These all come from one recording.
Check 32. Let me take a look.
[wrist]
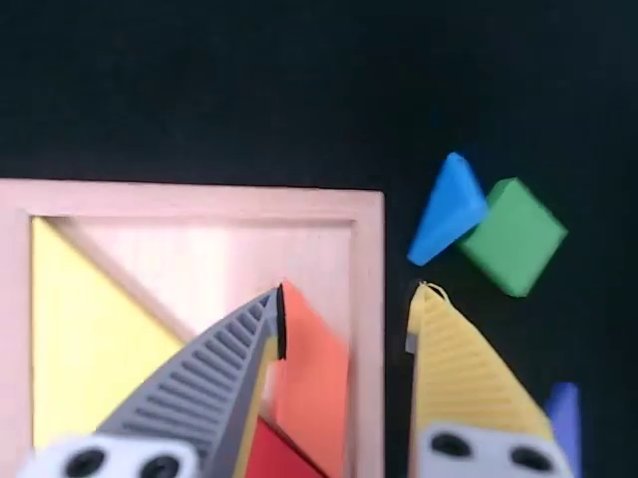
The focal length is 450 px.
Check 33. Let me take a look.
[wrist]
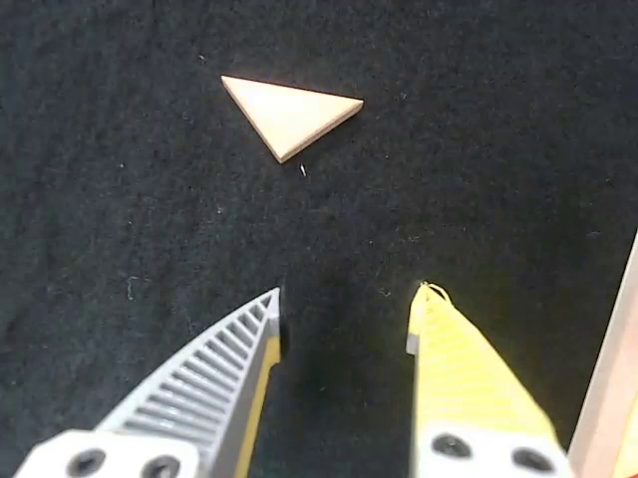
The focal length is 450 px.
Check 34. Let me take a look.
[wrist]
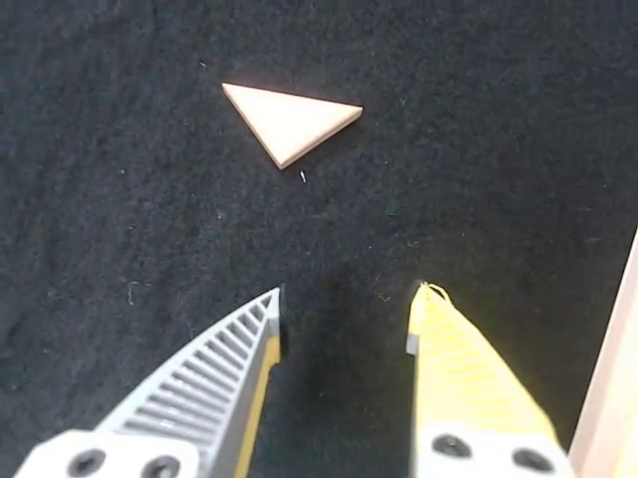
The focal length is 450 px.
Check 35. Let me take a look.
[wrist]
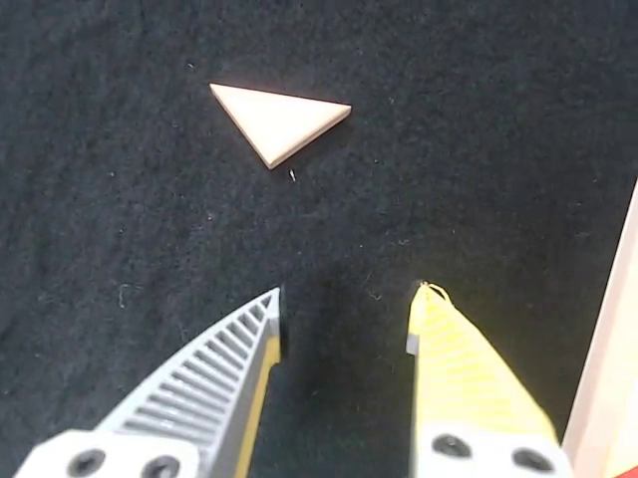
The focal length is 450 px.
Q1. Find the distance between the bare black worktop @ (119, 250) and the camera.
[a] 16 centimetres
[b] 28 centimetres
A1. [a]

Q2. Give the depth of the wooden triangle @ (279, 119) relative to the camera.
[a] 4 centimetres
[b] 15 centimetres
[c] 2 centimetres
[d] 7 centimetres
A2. [b]

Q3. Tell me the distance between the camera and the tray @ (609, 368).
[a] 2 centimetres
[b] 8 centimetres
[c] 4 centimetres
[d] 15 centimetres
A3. [d]

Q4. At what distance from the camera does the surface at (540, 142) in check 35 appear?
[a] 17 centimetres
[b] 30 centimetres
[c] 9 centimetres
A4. [a]

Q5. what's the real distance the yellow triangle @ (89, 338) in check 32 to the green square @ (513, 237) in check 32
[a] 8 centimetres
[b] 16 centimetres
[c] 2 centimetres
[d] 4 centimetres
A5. [b]

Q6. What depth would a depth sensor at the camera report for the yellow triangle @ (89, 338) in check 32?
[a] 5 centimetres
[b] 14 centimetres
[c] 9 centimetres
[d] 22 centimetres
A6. [b]

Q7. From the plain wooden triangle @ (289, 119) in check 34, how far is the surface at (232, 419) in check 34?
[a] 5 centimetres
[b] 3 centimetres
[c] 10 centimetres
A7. [c]

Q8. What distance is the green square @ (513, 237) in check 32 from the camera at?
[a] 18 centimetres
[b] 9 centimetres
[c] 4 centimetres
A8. [a]

